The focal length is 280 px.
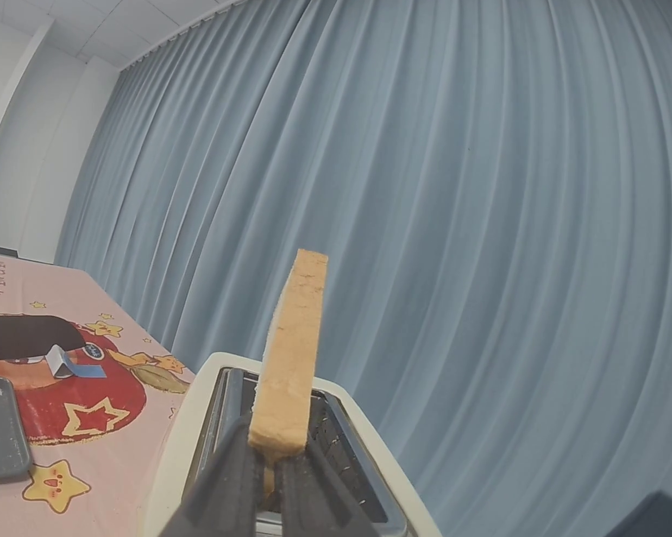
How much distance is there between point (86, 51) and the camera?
2.072 metres

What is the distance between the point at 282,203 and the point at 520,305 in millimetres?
874

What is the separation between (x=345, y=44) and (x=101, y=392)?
150.4 cm

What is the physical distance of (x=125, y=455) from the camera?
0.205 meters

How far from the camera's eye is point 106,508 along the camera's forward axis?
5.39 inches

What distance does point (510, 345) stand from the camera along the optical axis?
71.0cm

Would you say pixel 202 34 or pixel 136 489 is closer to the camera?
pixel 136 489

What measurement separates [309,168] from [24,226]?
3.702m

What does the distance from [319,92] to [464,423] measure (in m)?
1.321

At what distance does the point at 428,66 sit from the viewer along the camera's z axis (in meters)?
0.934

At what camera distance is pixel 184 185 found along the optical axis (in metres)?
1.348

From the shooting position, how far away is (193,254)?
3.867 feet

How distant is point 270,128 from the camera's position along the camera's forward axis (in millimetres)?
1162

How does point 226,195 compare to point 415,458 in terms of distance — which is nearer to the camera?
point 415,458

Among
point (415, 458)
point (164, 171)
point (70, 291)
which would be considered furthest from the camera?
point (164, 171)

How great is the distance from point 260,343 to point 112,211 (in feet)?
5.947

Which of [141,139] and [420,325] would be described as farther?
[141,139]

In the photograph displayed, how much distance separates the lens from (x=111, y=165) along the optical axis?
6.490ft

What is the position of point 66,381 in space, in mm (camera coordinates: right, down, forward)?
(-350, 155, 250)

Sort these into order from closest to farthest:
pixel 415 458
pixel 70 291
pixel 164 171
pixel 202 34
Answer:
pixel 70 291
pixel 415 458
pixel 164 171
pixel 202 34

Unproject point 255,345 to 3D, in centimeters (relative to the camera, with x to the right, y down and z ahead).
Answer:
(-30.2, 29.9, 103.1)

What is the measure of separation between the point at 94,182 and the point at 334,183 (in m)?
2.711

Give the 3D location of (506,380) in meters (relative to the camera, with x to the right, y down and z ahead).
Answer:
(0.465, 0.289, 0.692)
